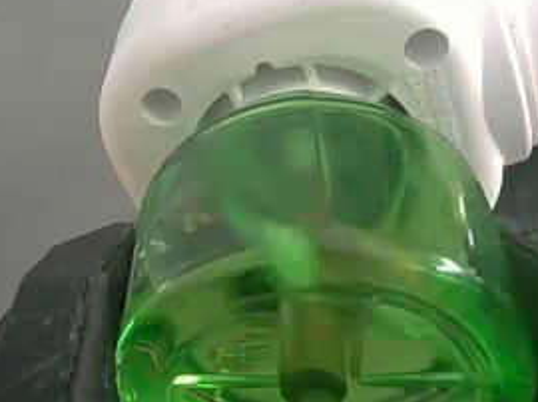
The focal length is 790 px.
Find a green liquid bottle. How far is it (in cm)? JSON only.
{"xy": [327, 351], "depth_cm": 7.8}
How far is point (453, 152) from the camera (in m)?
0.092
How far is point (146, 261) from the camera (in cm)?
8.0
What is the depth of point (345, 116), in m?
0.088
